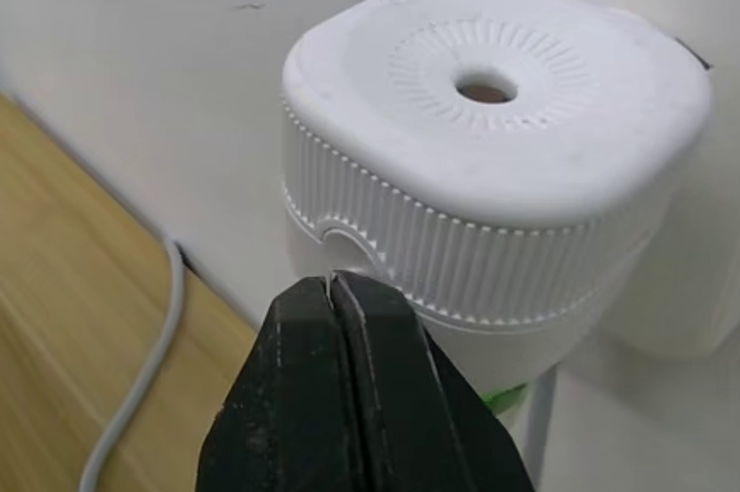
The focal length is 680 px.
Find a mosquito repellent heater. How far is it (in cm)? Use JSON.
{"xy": [491, 128], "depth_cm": 9.0}
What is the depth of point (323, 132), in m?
0.094
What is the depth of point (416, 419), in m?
0.065
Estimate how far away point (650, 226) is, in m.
0.095
